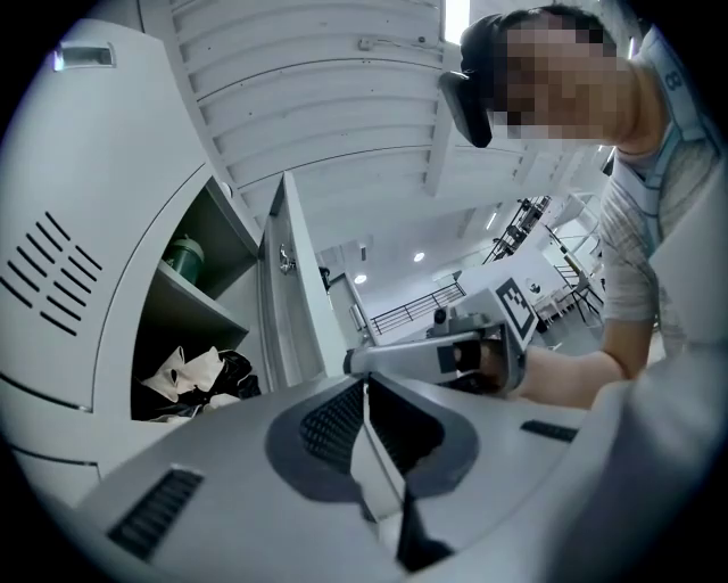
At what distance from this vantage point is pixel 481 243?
6.501 m

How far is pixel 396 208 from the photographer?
64.53 inches

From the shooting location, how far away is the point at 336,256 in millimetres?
4977

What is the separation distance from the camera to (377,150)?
1.227 m

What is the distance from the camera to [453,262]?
7.193 meters

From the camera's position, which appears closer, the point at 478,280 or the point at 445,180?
the point at 445,180

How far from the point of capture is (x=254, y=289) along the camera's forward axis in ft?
1.326

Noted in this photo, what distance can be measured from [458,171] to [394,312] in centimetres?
546.2

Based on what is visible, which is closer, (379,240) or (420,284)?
(379,240)

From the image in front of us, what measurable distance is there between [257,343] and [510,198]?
11.051ft

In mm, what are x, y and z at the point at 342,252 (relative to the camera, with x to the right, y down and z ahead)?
(-651, -1129, 4900)

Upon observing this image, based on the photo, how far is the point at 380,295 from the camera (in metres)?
6.948

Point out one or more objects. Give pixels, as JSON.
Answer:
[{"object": "green bottle", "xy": [182, 254]}, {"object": "edge-on door", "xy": [294, 308]}, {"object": "black-and-white bag", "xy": [201, 374]}]

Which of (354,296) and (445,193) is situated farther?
(445,193)

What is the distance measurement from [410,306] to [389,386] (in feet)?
22.735

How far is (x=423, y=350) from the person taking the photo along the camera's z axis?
0.117m

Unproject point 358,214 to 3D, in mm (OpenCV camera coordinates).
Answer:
(-63, -736, 1576)

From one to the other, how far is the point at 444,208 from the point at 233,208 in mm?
2031
